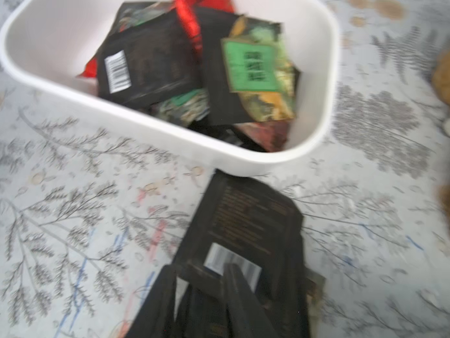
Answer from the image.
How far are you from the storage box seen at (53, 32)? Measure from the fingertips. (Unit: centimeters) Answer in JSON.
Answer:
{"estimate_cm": 22}
